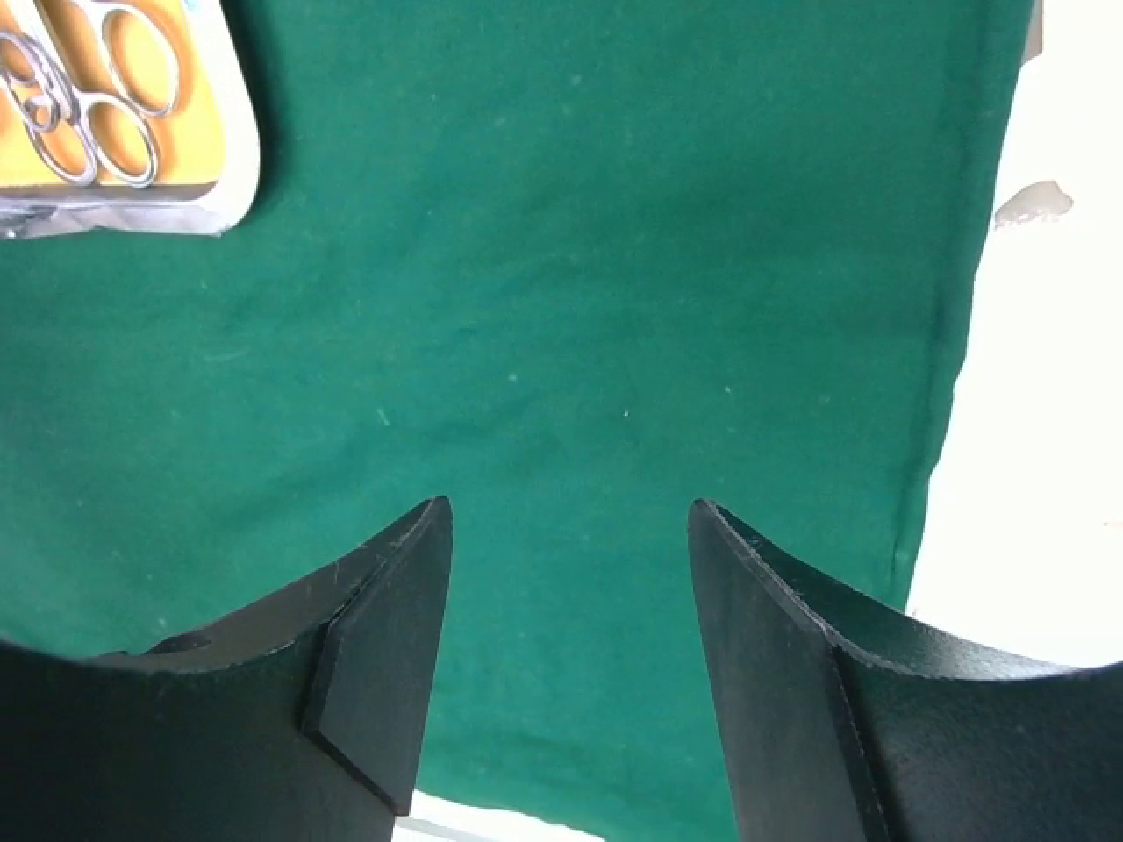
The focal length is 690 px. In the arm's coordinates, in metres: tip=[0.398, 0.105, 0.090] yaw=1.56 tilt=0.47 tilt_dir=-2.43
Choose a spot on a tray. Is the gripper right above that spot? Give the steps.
Tray: pixel (237, 176)
Going straight down, the gripper lands at: (651, 373)
Gap right in the image ≈ -0.127 m
Gap up in the image ≈ 0.054 m
Image right, in the arm's axes = (cos(yaw), sin(yaw)) = (cos(1.56), sin(1.56)) = (0.011, 1.000)
Image up, in the arm's axes = (-sin(yaw), cos(yaw)) = (-1.000, 0.011)
Move = gap right × image right + gap up × image up = -0.127 × (0.011, 1.000) + 0.054 × (-1.000, 0.011) = (-0.055, -0.126) m
New position = tip + move = (0.398, 0.105) + (-0.055, -0.126) = (0.343, -0.021) m
Length of the move = √((-0.055)² + (-0.126)²) = 0.137 m
Lined up (within 0.02 m)? 0.137 ≥ 0.02, so no
